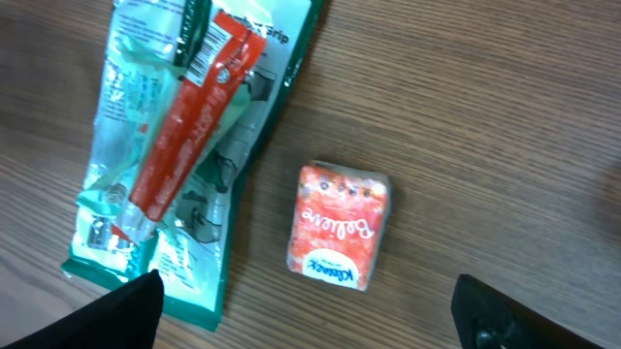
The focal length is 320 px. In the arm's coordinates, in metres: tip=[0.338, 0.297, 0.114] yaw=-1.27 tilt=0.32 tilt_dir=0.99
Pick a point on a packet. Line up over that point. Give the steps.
Packet: pixel (343, 193)
Where the gripper would land: (341, 203)
Gap right in the picture ≈ 0.001 m
Gap up in the picture ≈ 0.006 m
Picture right, in the arm's axes = (cos(yaw), sin(yaw)) = (cos(-1.27), sin(-1.27)) = (0.296, -0.955)
Picture up, in the arm's axes = (-sin(yaw), cos(yaw)) = (0.955, 0.296)
Move = gap right × picture right + gap up × picture up = 0.001 × (0.296, -0.955) + 0.006 × (0.955, 0.296) = (0.006, 0.001) m
Target = tip + move = (0.338, 0.297) + (0.006, 0.001) = (0.344, 0.298) m
Length of the move = √(0.006² + 0.001²) = 0.006 m
Lined up to begin with (within 0.02 m)? 0.006 < 0.02, so yes
